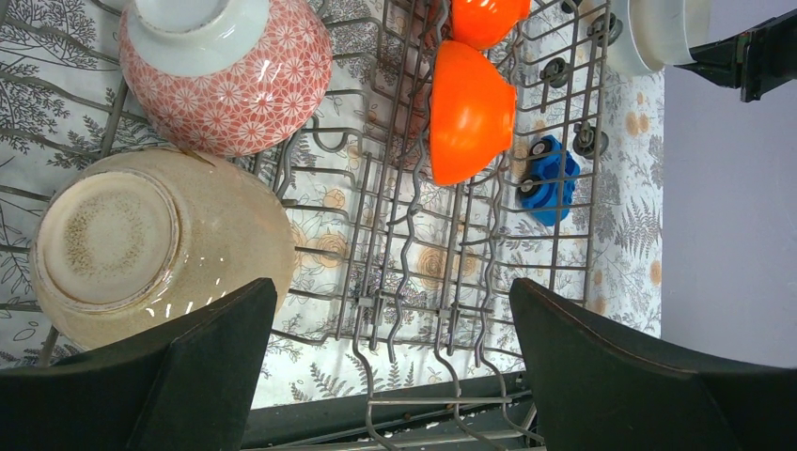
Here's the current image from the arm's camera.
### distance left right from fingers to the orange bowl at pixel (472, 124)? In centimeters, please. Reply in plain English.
The arm's lateral step to align the jaws with the orange bowl at pixel (472, 124) is 5.2 cm to the right.

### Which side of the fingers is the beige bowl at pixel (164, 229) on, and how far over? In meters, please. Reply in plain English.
Relative to the jaws, the side-to-side position of the beige bowl at pixel (164, 229) is 0.093 m to the left.

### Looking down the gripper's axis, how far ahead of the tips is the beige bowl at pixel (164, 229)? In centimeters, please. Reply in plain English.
The axial distance from the jaws to the beige bowl at pixel (164, 229) is 2.3 cm.

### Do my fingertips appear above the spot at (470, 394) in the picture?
Yes.

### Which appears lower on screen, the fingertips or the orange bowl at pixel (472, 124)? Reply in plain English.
The fingertips are lower in the image.

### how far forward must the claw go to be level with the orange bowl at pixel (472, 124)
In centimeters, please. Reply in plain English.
Counting only the direction the gripper points, the orange bowl at pixel (472, 124) is ahead of the jaw tips by 15.7 cm.

